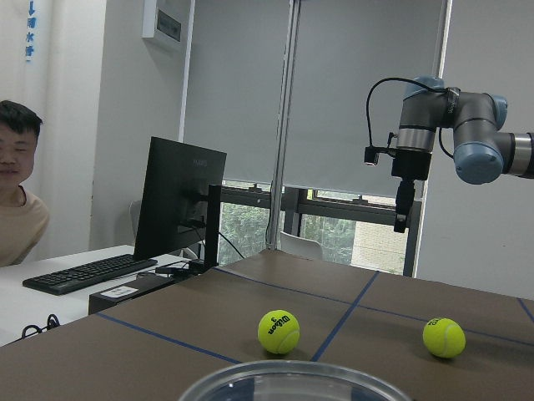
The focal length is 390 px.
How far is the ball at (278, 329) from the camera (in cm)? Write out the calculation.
Physical size ≈ 6.6 cm
Opposite edges: (278, 310), (278, 353)
Apparent size = 353 - 310 = 43 px
Distance = focal length × physical size / apparent size = 390 × 6.6 / 43 = 59.9 cm
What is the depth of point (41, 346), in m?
0.57
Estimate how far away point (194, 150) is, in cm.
117.3
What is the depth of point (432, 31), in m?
2.27
